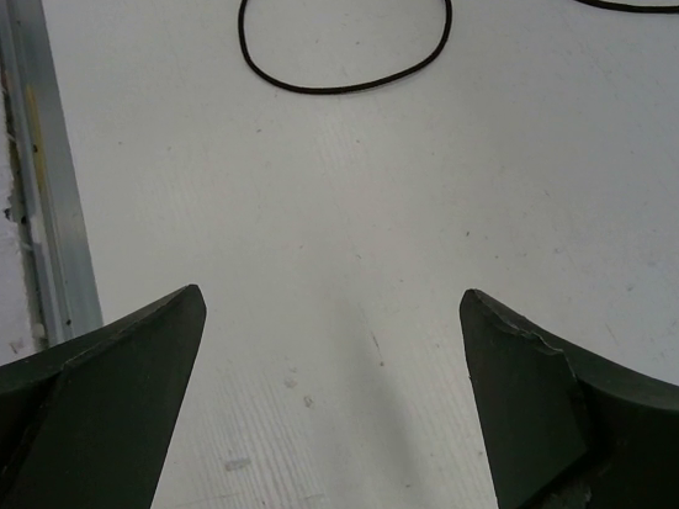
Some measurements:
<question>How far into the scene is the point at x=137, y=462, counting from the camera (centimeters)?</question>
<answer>10.7 cm</answer>
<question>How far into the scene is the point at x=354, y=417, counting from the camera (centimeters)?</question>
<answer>27.5 cm</answer>
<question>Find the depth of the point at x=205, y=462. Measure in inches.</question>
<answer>10.8 in</answer>
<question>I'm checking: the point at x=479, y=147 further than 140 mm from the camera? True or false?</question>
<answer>true</answer>
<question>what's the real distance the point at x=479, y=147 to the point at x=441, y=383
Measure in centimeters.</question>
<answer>16.1 cm</answer>
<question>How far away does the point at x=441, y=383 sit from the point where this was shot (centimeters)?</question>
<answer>27.8 cm</answer>
